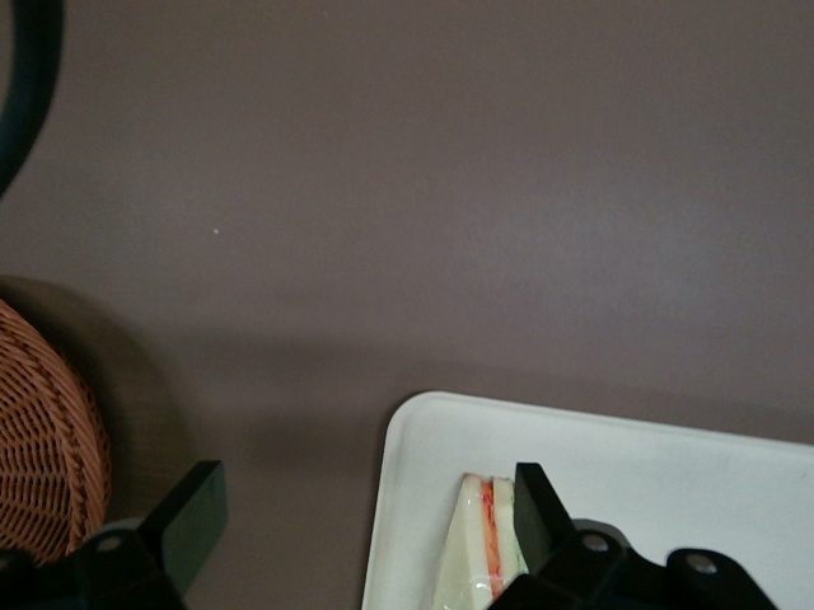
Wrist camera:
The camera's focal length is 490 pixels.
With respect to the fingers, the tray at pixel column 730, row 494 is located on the right.
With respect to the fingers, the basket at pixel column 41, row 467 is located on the left.
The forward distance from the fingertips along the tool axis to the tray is 16 cm.
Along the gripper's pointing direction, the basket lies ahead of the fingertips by 16 cm.
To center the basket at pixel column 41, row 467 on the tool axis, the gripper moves 24 cm to the left and 8 cm down.
